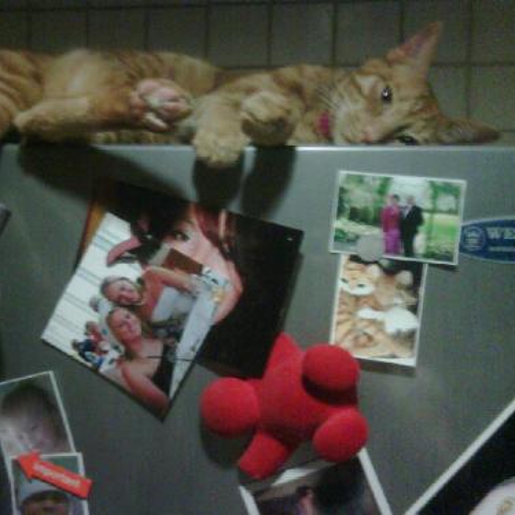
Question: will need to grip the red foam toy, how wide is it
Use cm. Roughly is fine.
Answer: 13 centimetres.

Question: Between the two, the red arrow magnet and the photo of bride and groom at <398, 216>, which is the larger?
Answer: The photo of bride and groom.

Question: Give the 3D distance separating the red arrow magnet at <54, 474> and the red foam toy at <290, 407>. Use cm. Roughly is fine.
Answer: 24 centimetres.

